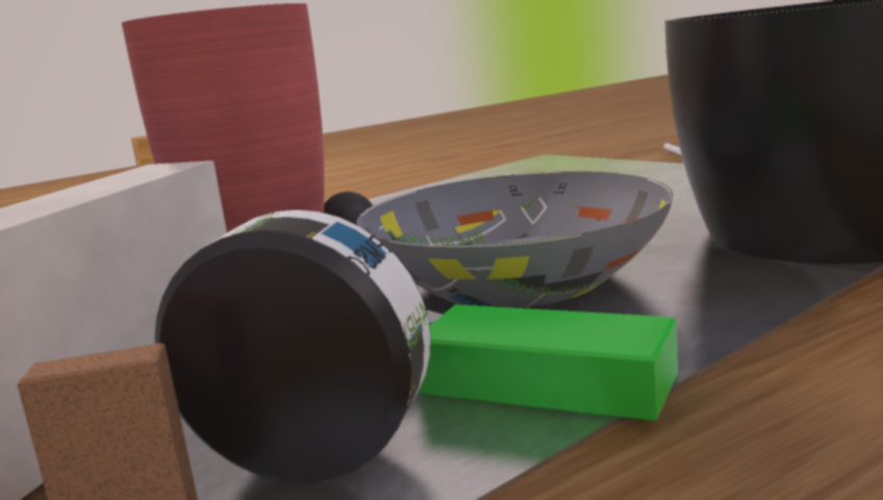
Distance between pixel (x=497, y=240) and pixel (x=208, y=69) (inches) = 7.7
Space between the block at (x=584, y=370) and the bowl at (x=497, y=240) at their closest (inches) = 1.0
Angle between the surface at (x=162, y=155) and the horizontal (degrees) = 84
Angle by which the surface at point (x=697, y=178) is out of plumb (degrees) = 14
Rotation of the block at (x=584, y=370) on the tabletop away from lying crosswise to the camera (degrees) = 26
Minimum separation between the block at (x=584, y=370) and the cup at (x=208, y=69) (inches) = 5.3
